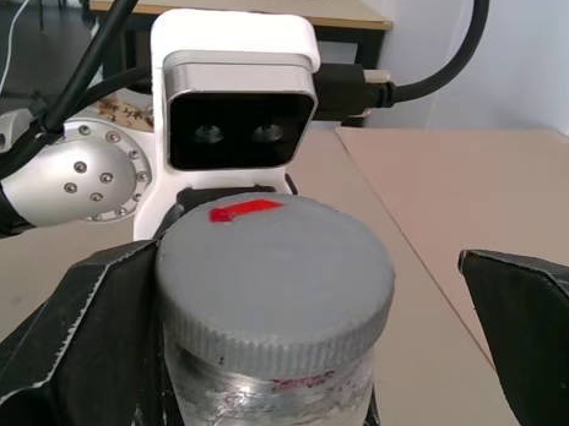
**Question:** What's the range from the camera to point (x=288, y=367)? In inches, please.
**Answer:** About 3.0 in

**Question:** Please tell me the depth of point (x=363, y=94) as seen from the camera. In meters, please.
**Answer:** About 0.162 m

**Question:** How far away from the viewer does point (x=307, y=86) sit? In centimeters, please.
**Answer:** About 13.2 cm

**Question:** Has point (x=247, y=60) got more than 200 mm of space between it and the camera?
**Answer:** No

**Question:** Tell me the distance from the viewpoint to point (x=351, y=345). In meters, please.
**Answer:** About 0.079 m

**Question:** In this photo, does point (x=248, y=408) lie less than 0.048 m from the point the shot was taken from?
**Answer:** No

